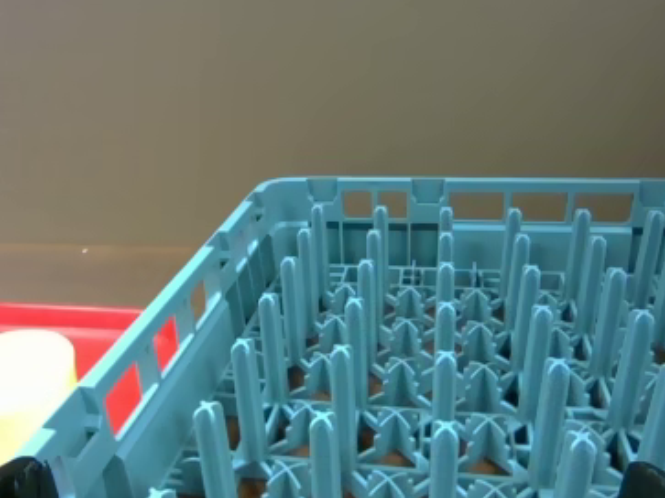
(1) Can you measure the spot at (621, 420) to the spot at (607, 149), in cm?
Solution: As the crow flies, the spot at (621, 420) to the spot at (607, 149) is 31.1 cm.
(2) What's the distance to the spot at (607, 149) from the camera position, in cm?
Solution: Judging by eye, the spot at (607, 149) is 57.0 cm from the camera.
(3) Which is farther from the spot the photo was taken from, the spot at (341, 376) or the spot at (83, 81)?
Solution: When the spot at (341, 376) and the spot at (83, 81) are compared by camera distance, the farther is the spot at (83, 81).
